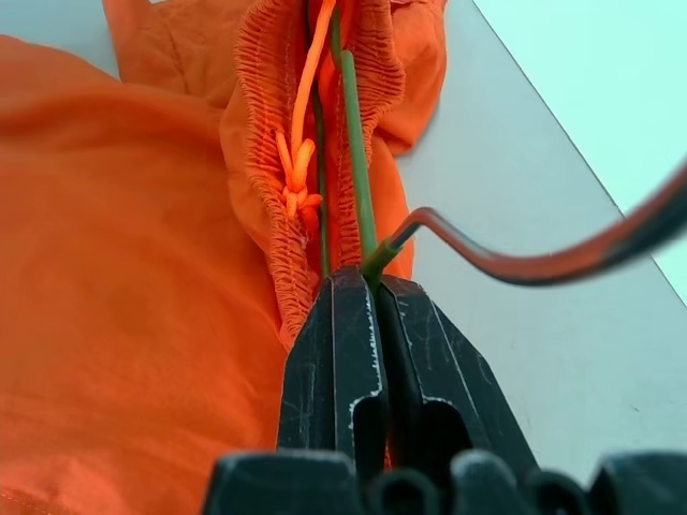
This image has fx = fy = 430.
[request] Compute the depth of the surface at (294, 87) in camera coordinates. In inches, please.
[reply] Around 5.6 inches.
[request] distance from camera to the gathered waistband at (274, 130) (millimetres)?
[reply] Around 138 millimetres.
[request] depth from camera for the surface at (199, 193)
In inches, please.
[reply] Around 8.9 inches.
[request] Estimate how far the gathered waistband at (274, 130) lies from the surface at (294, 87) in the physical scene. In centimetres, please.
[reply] Around 1.7 centimetres.
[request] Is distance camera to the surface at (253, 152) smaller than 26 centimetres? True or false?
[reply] True.
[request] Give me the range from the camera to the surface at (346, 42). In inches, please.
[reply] Around 5.5 inches.
